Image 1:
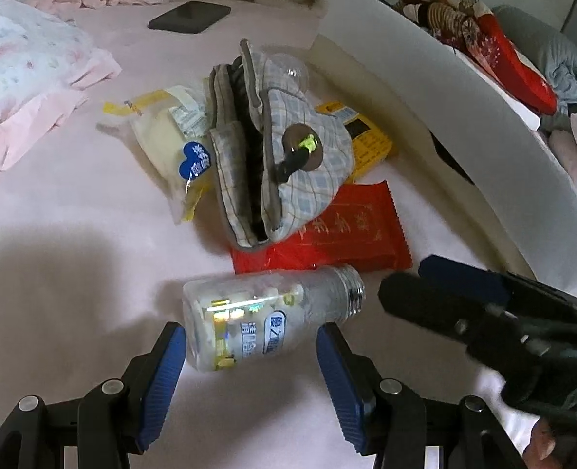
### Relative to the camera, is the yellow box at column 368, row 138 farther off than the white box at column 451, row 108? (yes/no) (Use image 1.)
yes

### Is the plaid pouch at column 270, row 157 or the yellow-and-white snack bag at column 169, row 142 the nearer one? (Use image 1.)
plaid pouch

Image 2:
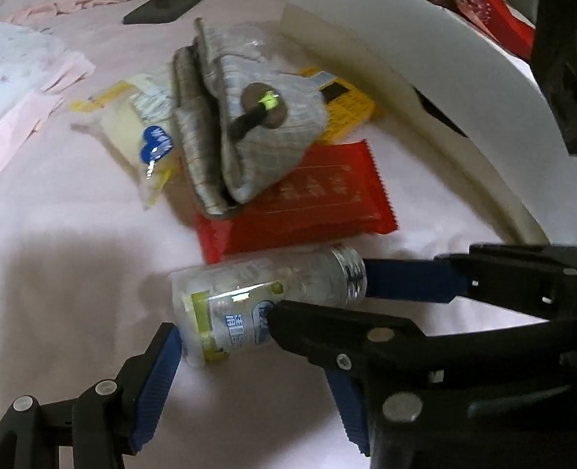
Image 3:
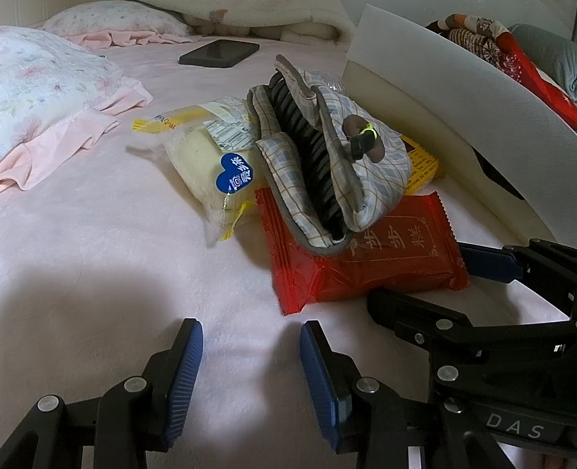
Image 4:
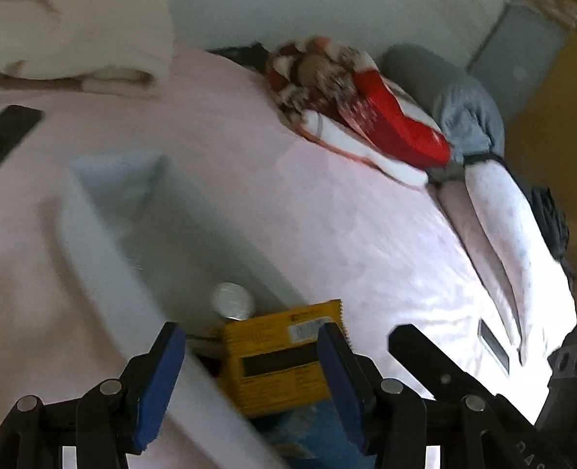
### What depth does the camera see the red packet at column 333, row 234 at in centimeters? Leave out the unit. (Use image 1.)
17.2

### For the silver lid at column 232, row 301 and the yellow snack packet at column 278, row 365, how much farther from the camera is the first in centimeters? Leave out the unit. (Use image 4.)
3.9

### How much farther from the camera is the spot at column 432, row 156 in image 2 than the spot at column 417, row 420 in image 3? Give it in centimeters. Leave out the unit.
16.1

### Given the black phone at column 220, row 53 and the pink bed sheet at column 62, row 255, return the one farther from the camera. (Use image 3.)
black phone

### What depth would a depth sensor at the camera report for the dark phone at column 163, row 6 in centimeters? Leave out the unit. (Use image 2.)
33.3

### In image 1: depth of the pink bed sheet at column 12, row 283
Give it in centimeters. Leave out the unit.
10.7

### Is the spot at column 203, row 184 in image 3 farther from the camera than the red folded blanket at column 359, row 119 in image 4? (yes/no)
no

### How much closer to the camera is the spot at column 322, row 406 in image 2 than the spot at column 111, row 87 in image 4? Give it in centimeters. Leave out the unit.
32.6

